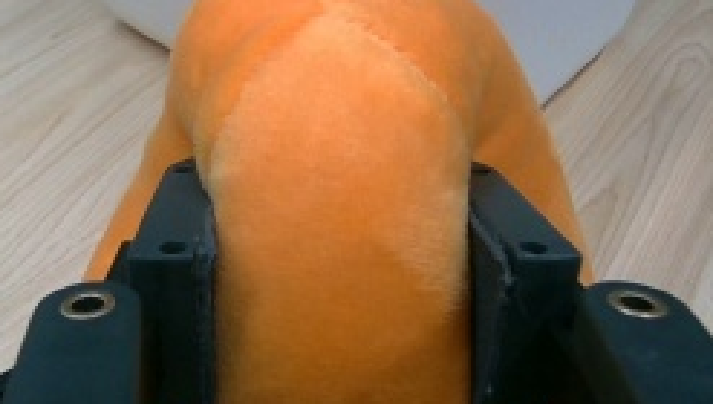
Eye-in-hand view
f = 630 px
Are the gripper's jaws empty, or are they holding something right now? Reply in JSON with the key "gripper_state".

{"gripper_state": "holding something"}

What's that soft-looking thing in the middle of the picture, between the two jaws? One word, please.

plush

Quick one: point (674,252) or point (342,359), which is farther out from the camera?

The farther one is point (674,252).

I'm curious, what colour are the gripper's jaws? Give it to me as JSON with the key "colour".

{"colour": "black"}

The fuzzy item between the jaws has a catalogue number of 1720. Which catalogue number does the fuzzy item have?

It's number 1720.

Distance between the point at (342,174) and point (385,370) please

It comes to 2.7 cm.

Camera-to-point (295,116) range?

About 8.7 cm.

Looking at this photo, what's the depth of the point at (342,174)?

The depth is 8.5 cm.

